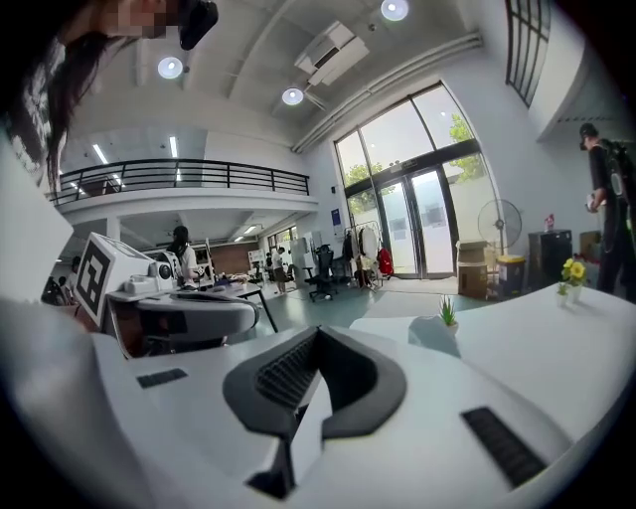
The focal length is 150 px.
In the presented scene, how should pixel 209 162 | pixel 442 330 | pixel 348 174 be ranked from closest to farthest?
pixel 442 330 < pixel 209 162 < pixel 348 174

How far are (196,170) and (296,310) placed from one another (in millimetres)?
3997

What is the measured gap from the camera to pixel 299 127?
450.4cm

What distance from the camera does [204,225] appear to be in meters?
3.94

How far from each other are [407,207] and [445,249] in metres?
1.24

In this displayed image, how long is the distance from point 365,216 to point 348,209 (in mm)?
559

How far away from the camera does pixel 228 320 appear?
0.354 ft

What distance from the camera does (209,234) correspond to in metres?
4.82

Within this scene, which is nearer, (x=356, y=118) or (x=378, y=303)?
(x=378, y=303)

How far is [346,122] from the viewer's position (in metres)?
3.39

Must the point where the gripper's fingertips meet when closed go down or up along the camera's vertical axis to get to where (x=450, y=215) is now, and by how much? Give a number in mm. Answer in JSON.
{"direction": "up", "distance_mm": 766}

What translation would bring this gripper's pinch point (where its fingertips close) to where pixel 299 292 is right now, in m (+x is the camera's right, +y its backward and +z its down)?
(-0.518, -3.963, 1.125)

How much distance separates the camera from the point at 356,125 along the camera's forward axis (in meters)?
3.48

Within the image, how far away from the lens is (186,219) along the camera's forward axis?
3125 millimetres

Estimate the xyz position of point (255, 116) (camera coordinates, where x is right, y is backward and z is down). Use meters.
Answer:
(-1.893, -3.438, -4.053)

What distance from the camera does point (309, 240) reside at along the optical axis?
4658mm

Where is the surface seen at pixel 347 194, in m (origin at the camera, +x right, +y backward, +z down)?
(0.837, -4.152, -1.632)

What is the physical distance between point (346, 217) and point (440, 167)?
2.58m

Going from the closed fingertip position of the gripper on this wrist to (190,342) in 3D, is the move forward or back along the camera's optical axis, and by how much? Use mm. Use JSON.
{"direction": "back", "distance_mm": 20}

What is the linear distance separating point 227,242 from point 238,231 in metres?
0.90

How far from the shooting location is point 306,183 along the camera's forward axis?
485.6cm

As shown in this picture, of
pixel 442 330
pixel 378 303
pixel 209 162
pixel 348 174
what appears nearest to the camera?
pixel 442 330

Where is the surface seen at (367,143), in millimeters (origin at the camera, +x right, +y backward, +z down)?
(1320, -3453, -2899)

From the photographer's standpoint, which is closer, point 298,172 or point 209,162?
point 209,162

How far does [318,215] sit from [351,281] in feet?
7.60

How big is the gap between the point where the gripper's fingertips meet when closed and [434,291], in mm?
3027

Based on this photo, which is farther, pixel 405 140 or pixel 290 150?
pixel 290 150
